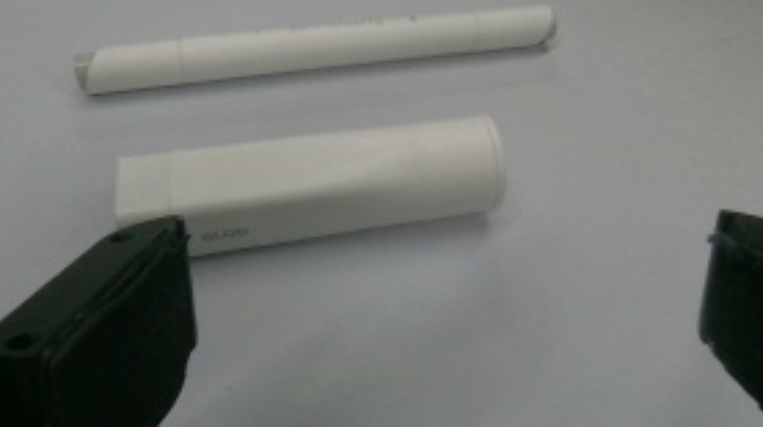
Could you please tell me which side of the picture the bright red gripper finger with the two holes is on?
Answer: The gripper finger with two holes is on the left, but it is black rather than bright red.
Let's figure out how wide the object seen at (312, 180) is. In inches, please. Digits only.
Answer: 0.9
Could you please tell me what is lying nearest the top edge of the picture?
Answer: It is a slim, white, pen-like tube with slanted ends.
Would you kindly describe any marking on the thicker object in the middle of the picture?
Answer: It has small, dark lettering on its side, near its left end.
